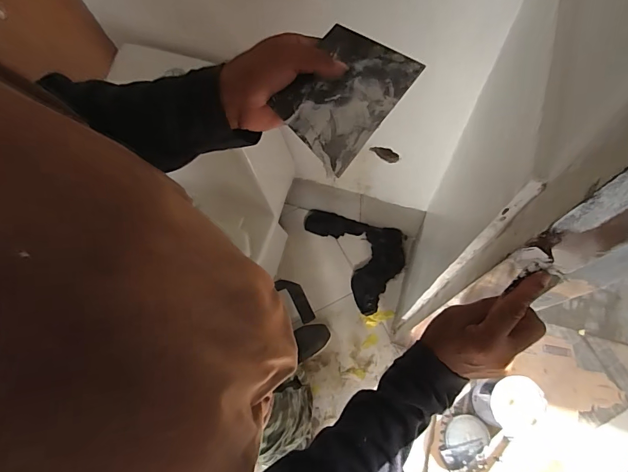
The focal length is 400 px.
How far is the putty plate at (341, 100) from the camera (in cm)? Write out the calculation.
Opposite edges: (415, 60), (325, 170)
True size ≈ 13.8 cm
Apparent size = √((415 - 325)² + (170 - 60)²) = 142 px
Distance from the camera = focal length × true size / apparent size = 400 × 13.8 / 142 = 38.9 cm
